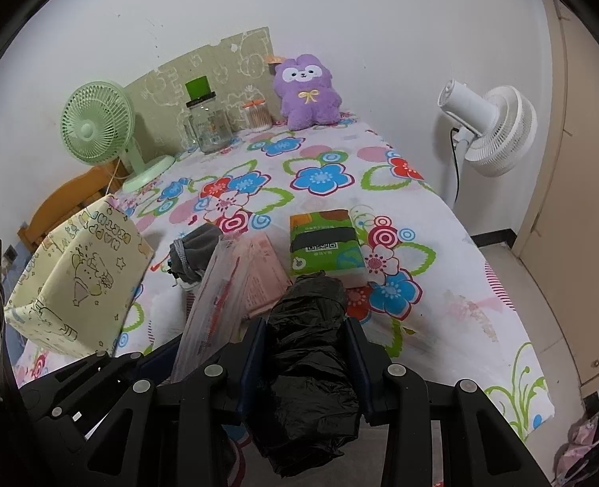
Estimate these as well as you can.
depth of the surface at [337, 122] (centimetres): 49
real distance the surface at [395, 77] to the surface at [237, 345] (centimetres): 73
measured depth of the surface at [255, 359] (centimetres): 9
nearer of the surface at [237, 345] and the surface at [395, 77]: surface at [237, 345]
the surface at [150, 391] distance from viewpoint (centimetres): 6
